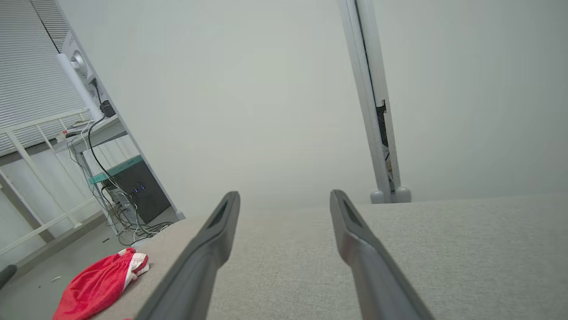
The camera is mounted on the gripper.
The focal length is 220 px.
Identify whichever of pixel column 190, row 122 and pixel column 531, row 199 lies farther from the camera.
In terms of distance to the camera, between pixel column 190, row 122 and pixel column 531, row 199 the larger belongs to pixel column 190, row 122.
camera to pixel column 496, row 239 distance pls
Pixel column 496, row 239 lies at roughly 260 mm from the camera.
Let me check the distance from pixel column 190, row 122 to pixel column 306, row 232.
The real-world distance between pixel column 190, row 122 and pixel column 306, row 232 is approximately 676 mm.
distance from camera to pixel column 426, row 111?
The estimated depth of pixel column 426, row 111 from the camera is 562 mm.
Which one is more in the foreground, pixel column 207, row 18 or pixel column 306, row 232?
Comparing pixel column 207, row 18 with pixel column 306, row 232, the nearer to the camera is pixel column 306, row 232.
